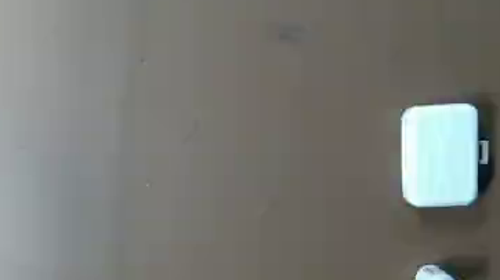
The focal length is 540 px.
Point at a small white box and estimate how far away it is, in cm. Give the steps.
Position in the image: (441, 134)
Opposite edges: (441, 105), (441, 206)
Size in pixels = 206 − 105 = 101 px
Actual size ≈ 10.6 cm
Depth = focal length × actual size ÷ size in pixels = 540 × 10.6 ÷ 101 = 56.7 cm
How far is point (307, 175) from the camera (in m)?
0.605
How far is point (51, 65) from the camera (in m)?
0.601
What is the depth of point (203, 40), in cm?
58.8
